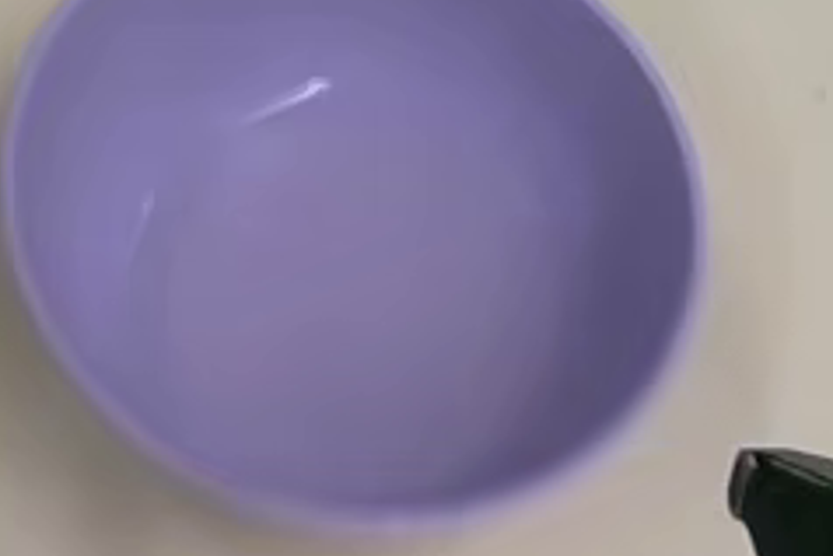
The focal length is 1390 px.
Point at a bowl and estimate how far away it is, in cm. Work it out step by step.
Pixel: (348, 215)
Opposite edges: (7, 243), (697, 180)
Apparent size = sqrt((697 - 7)^2 + (243 - 180)^2) = 693 px
True size ≈ 13.2 cm
Depth = focal length * true size / apparent size = 1390 * 13.2 / 693 = 26.5 cm
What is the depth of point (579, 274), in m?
0.274
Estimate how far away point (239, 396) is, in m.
0.265
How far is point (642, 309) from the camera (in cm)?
26.3
